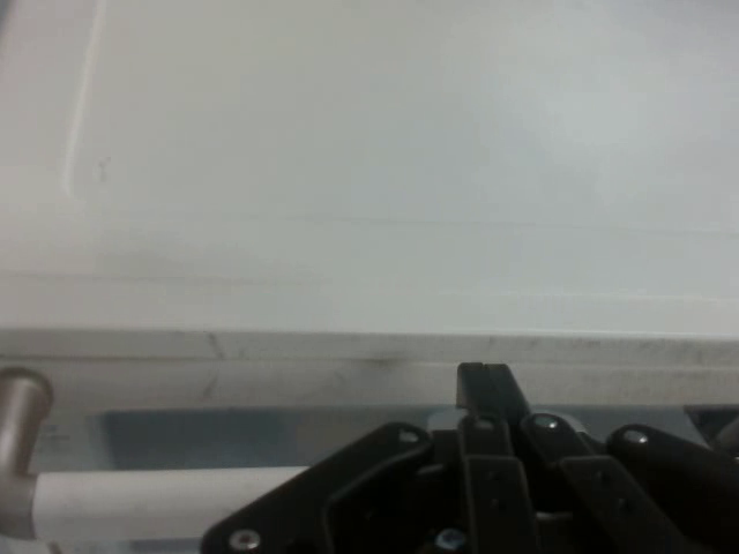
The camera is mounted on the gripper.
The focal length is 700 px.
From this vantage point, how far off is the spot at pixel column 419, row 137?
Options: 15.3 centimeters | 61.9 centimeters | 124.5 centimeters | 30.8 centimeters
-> 30.8 centimeters
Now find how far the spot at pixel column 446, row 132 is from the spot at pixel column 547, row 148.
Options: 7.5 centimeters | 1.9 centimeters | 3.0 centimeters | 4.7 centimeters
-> 4.7 centimeters
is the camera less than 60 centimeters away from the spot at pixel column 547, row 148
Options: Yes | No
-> Yes
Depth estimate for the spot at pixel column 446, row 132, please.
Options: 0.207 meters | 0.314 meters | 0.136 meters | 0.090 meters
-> 0.314 meters
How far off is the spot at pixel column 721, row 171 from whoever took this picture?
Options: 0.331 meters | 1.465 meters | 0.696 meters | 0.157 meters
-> 0.331 meters
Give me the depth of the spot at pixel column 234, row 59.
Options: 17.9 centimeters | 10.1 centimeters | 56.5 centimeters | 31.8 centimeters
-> 31.8 centimeters
